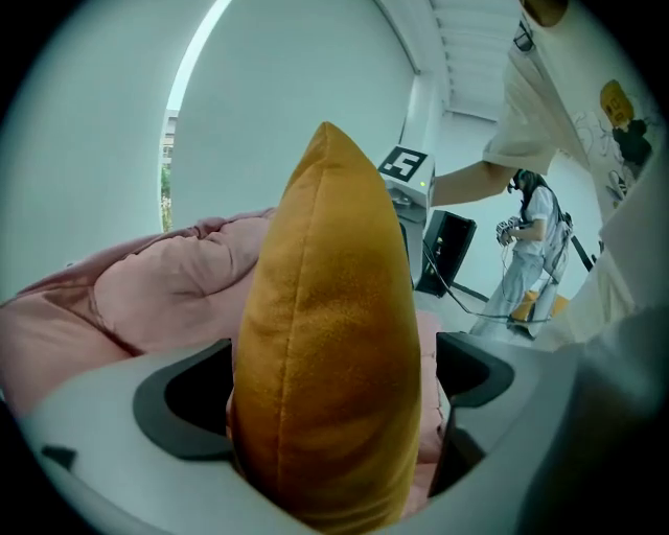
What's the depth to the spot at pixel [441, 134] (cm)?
Roughly 193.6 cm.
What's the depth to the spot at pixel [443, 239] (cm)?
Roughly 180.9 cm.
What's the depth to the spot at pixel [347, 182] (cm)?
Roughly 8.4 cm.
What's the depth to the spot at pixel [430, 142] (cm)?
Roughly 159.9 cm.
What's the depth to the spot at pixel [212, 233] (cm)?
Roughly 23.6 cm.
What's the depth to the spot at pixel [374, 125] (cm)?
Roughly 96.6 cm.
